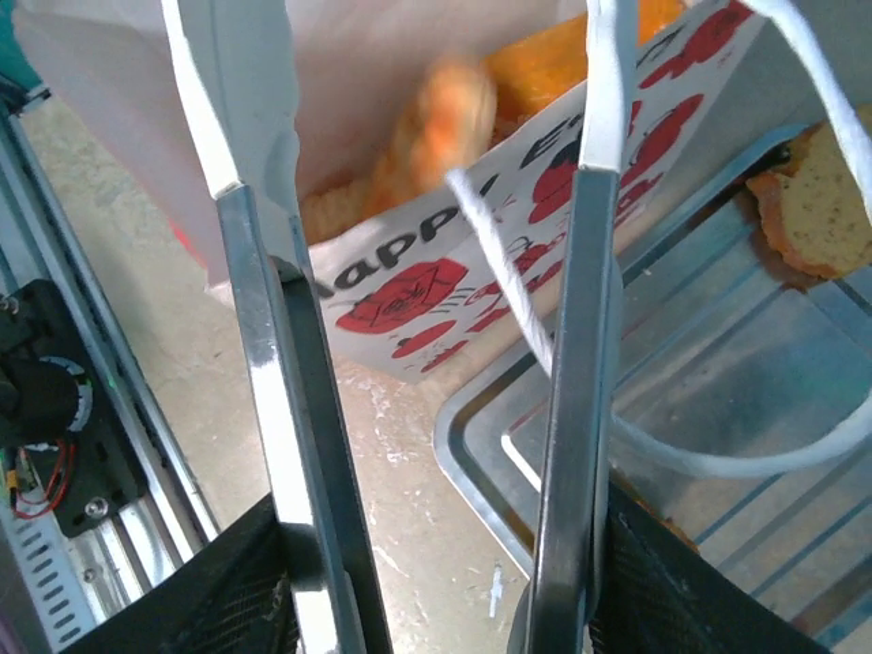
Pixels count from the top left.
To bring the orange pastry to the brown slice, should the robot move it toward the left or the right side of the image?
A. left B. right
B.
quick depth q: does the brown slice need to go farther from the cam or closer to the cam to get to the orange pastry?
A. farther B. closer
B.
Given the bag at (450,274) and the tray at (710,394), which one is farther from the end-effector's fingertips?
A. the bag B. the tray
B.
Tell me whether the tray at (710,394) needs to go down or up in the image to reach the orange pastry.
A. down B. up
B.
